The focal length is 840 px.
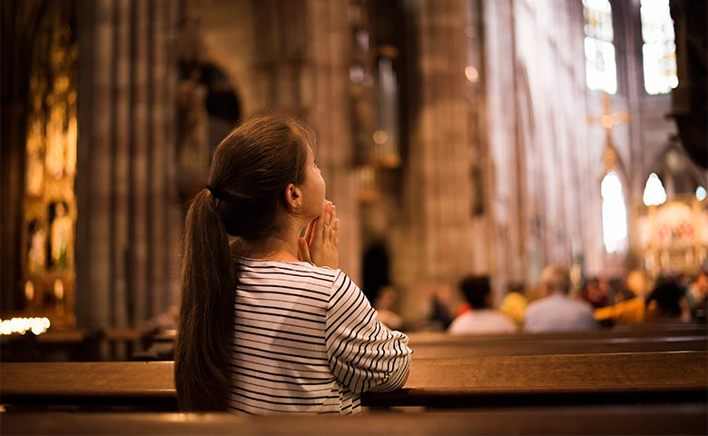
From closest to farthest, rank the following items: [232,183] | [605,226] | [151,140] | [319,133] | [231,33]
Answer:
[232,183] < [151,140] < [319,133] < [231,33] < [605,226]

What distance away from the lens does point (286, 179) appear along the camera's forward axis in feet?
6.75

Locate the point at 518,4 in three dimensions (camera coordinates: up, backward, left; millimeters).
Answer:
(6426, -25484, -4974)

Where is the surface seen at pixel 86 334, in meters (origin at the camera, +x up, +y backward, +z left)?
(-0.89, -6.46, 2.04)

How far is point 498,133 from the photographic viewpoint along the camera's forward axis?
70.7ft

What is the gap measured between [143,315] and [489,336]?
598 cm

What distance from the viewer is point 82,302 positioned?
9.72 metres

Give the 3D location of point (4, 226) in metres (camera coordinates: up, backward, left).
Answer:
(-0.16, -15.73, 6.50)

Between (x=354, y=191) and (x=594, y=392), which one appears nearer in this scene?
(x=594, y=392)

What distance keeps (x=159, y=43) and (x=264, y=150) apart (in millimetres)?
8666

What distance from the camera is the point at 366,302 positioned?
1957 millimetres

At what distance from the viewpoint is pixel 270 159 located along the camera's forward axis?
2.02 m

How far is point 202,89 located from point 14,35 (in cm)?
741

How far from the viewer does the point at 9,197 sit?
16156 mm

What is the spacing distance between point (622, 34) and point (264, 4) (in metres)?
27.5

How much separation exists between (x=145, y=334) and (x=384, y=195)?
1218 centimetres

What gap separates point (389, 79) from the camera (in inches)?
645

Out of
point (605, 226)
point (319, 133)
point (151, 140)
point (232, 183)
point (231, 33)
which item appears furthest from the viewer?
point (605, 226)

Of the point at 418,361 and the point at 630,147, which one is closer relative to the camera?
the point at 418,361

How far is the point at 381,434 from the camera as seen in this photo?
0.96m

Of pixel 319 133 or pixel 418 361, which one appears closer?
pixel 418 361

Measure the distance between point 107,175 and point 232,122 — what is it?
22.2ft

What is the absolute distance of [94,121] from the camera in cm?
986
